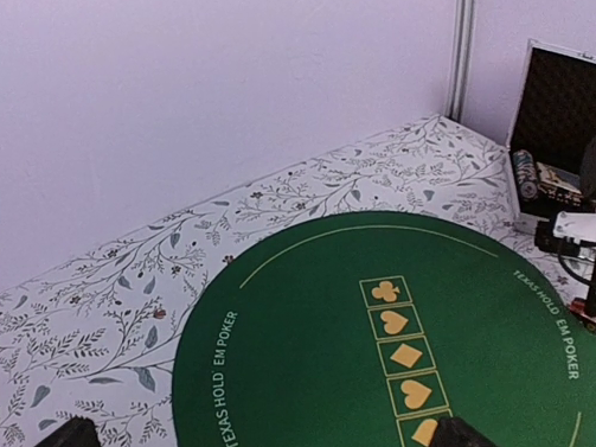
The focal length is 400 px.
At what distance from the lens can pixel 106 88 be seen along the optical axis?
441 mm

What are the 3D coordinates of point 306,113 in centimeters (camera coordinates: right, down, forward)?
(1.5, -18.2, 65.2)

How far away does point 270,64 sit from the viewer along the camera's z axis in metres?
0.565

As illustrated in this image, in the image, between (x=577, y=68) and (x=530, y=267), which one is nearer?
(x=530, y=267)

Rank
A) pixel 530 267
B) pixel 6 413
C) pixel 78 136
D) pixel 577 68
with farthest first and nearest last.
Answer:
1. pixel 577 68
2. pixel 530 267
3. pixel 78 136
4. pixel 6 413

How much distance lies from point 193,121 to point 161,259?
19.6 centimetres

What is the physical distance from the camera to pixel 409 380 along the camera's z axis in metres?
0.373

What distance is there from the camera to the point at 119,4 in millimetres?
397

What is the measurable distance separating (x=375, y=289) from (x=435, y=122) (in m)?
0.511

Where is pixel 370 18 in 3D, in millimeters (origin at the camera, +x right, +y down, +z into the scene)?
(128, -350, 626)

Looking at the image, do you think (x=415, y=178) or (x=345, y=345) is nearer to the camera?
(x=345, y=345)

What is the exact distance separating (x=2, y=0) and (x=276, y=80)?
0.397 m

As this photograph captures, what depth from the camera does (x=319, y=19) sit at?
1.877 ft

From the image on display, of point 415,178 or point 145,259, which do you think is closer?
point 145,259

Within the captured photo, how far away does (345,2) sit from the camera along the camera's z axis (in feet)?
1.907

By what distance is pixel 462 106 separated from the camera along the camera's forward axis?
867 millimetres

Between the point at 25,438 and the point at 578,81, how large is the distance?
91.1 centimetres

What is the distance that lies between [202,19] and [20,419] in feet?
1.733

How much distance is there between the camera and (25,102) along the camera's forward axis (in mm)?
385

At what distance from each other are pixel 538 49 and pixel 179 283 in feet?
2.123

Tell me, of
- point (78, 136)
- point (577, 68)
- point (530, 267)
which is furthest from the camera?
point (577, 68)

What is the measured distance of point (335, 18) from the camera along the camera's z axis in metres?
0.587

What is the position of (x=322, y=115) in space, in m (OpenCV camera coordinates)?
(0.044, -0.185, 0.677)
